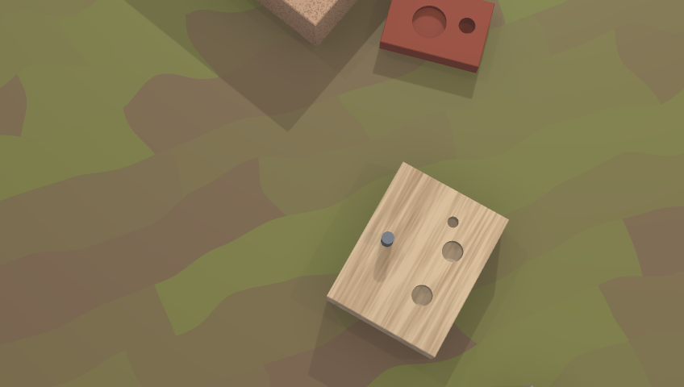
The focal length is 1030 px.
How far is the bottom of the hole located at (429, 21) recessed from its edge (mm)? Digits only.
5
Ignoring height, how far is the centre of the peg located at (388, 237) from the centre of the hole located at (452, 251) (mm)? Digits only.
44
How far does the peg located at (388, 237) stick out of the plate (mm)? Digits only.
14
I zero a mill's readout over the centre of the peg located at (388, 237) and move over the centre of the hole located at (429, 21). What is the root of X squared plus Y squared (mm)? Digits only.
163
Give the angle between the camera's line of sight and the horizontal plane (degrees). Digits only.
79
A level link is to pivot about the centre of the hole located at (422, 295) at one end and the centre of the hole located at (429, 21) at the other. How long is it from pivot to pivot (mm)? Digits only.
196
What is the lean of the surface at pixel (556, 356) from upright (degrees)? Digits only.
90
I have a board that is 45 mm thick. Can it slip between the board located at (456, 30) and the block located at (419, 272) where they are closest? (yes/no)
Yes
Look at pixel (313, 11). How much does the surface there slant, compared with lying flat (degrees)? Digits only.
0
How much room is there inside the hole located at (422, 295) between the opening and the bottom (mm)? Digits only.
7
